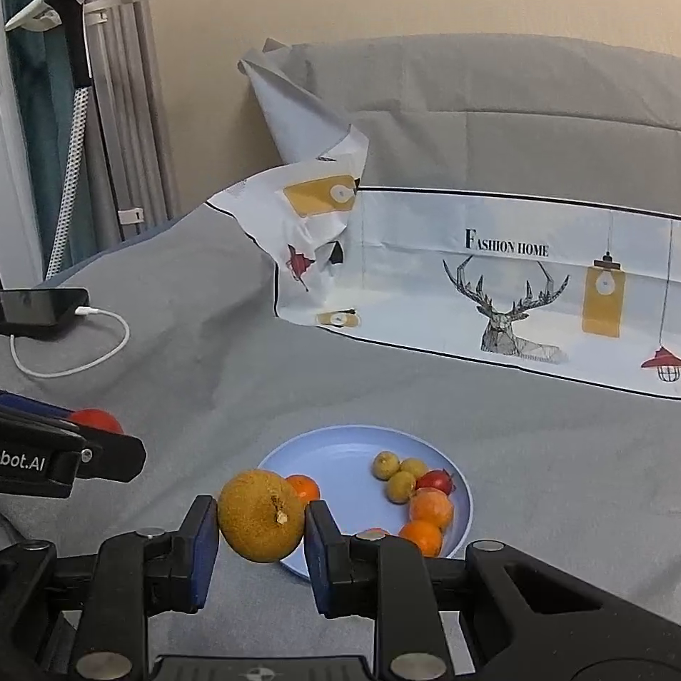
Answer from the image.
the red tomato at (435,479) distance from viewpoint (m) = 0.449
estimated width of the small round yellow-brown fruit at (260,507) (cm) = 2.0
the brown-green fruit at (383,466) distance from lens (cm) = 48.0
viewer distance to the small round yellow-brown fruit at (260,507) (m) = 0.122
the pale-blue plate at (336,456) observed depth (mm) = 515
